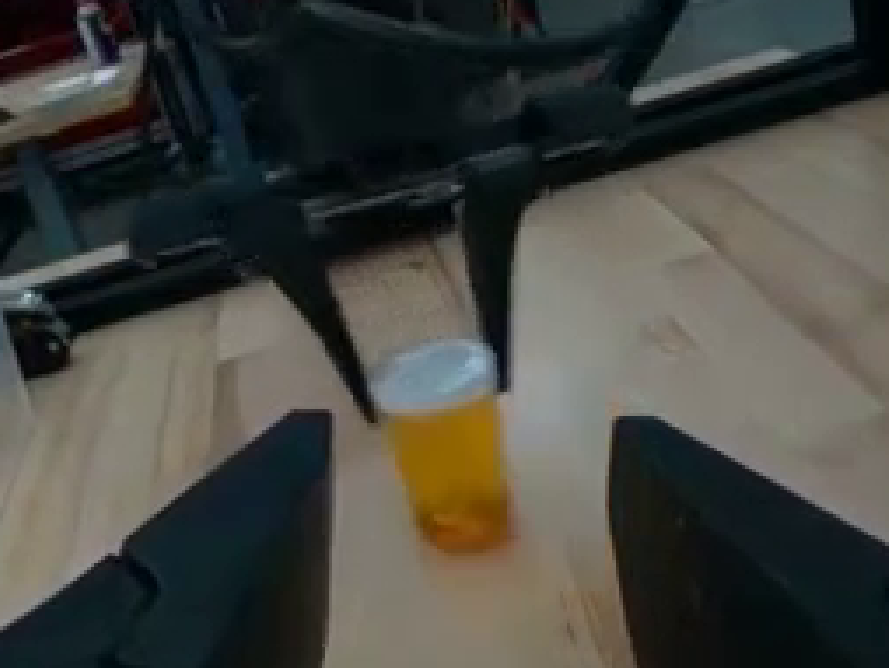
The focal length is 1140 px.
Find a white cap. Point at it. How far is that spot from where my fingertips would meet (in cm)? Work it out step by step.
Where the fingertips would meet: pixel (495, 477), depth ≈ 11.0 cm
White cap: pixel (439, 375), depth ≈ 40.0 cm
Forward = object depth - fingertip depth = 40.0 - 11.0 = 29.0 cm
Right of the fingertips ≈ 0.7 cm
Down from the fingertips ≈ 1.5 cm
Total distance = sqrt(forward^2 + right^2 + down^2) = sqrt(29.0^2 + 0.7^2 + 1.5^2) = 29.0 cm
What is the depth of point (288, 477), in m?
0.09
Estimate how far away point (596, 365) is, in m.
0.53
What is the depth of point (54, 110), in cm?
210.9
